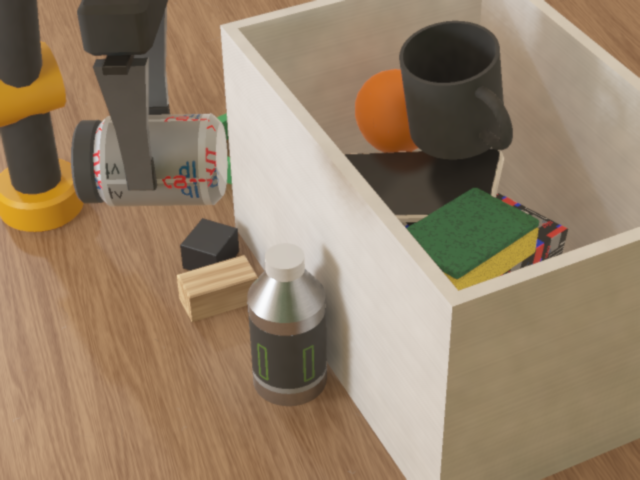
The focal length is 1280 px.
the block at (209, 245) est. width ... 55 millimeters
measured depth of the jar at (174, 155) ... 828 millimeters
